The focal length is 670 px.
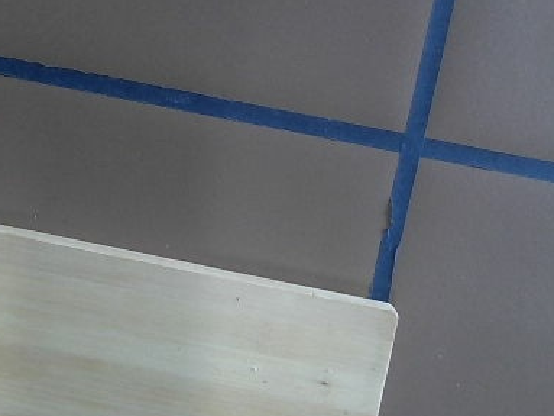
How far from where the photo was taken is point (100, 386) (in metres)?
0.335

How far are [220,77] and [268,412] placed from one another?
0.170 meters

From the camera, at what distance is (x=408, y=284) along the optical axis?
1.142 feet

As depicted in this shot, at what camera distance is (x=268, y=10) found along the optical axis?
332 mm

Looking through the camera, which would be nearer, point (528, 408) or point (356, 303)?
point (356, 303)

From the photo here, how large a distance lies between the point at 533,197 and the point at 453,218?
0.136 ft

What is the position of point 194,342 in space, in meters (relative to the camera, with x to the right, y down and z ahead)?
(-0.041, 0.067, 0.334)

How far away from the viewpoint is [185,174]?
0.340 metres

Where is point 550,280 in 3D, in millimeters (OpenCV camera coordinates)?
(141, 37, 349)

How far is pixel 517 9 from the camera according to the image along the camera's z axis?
0.333 metres

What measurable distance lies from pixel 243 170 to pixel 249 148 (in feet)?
0.038

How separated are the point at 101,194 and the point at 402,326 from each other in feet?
0.556

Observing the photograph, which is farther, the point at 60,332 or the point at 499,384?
the point at 499,384

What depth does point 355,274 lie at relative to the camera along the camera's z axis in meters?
0.347

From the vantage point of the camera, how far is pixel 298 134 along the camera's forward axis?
1.111ft

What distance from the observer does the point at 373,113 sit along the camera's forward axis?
0.338m

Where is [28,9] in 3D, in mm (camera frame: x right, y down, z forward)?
(-126, -100, 331)

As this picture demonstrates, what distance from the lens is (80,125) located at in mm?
337

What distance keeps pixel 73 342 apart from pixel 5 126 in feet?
0.377

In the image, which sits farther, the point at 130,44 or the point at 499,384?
the point at 499,384
